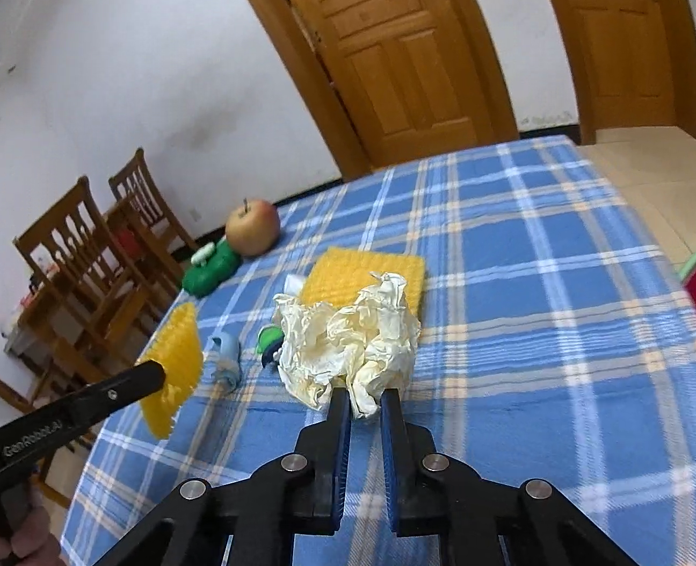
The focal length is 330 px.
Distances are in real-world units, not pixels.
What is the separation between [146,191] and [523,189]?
2.060 meters

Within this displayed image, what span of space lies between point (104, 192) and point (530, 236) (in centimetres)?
297.6

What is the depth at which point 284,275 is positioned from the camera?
33.7cm

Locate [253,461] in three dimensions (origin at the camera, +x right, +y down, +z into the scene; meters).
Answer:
(-0.061, 0.110, 0.180)

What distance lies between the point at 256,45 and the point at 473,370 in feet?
5.946

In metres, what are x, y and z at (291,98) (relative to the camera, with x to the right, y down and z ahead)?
(-0.306, -0.967, 1.532)

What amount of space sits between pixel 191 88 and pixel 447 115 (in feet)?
4.815

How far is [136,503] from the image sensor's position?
7.28 inches

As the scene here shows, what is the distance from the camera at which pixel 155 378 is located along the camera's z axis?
162 mm

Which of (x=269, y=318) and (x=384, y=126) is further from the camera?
(x=384, y=126)

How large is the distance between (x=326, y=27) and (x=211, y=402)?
195.9 centimetres

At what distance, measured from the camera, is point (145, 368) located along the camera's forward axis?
6.30 inches

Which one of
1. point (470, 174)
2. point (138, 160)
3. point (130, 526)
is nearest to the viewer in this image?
point (130, 526)

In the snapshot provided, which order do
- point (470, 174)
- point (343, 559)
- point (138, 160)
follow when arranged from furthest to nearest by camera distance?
point (138, 160) → point (470, 174) → point (343, 559)

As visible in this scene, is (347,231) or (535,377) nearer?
(535,377)

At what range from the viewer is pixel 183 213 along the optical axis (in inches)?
86.56

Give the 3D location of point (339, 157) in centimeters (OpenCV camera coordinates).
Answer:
(-5.2, -69.6, 174.8)

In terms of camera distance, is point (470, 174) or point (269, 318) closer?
point (269, 318)

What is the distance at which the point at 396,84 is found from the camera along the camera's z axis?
1613 millimetres

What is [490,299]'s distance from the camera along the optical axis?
19.8cm

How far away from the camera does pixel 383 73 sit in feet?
5.211

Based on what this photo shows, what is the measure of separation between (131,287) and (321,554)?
1438 millimetres

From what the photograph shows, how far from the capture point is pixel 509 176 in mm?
300
